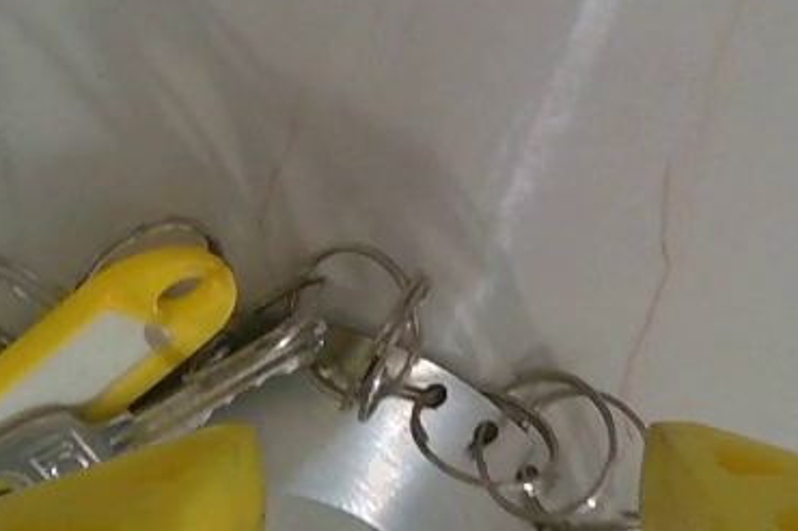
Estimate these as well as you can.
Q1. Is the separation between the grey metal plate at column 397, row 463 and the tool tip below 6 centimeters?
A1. yes

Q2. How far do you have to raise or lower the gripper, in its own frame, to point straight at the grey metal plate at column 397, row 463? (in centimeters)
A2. You'd move 3.2 centimeters down.

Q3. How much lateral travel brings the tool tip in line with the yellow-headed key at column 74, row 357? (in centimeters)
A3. My estimate is 4.6 centimeters to the left.

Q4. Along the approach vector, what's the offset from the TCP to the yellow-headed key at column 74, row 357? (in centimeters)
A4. Around 1.3 centimeters to go.

